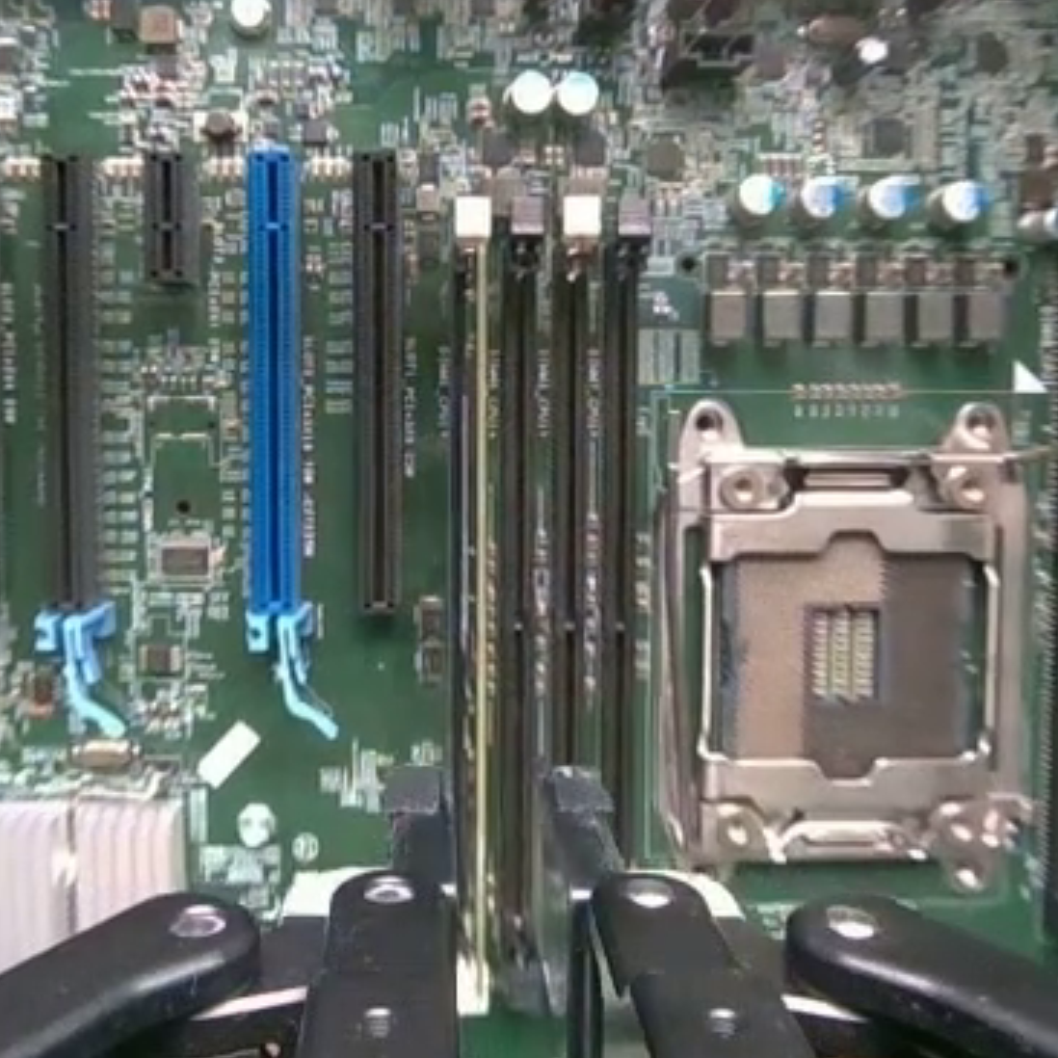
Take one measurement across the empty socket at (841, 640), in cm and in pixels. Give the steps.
Physical size ≈ 8.3 cm
Edge pixels: (837, 860), (846, 455)
Size in the image = √((846 − 837)² + (860 − 455)²) = 405 px
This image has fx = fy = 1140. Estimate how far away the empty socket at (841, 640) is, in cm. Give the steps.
Depth = focal length × physical size / size in the image = 1140 × 8.3 / 405 = 23.4 cm
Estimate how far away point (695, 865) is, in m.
0.233
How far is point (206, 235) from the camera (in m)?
0.229
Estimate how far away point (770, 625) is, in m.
0.231
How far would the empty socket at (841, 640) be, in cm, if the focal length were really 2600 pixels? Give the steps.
Depth = focal length × physical size / size in the image = 2600 × 8.3 / 405 = 53.3 cm
